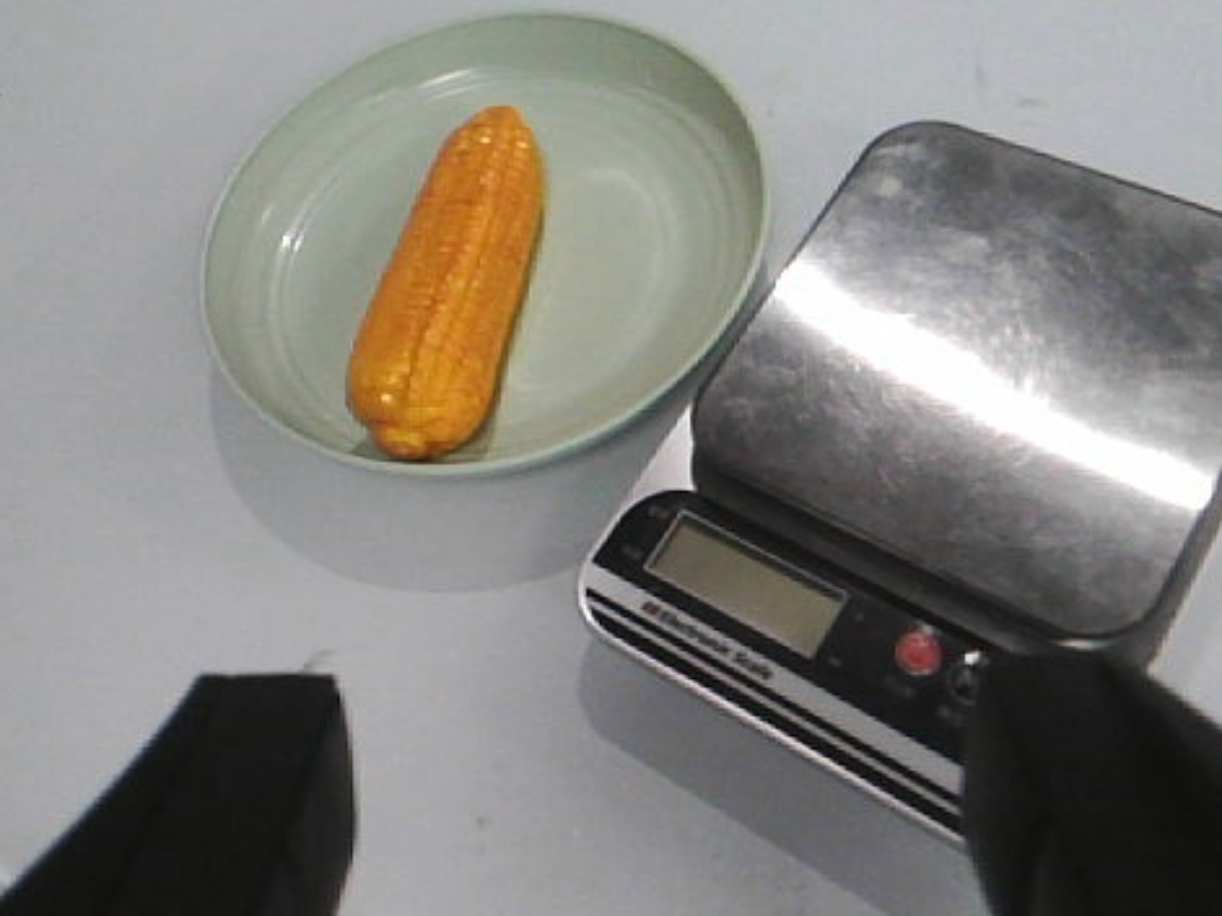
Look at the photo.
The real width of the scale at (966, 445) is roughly 136 millimeters.
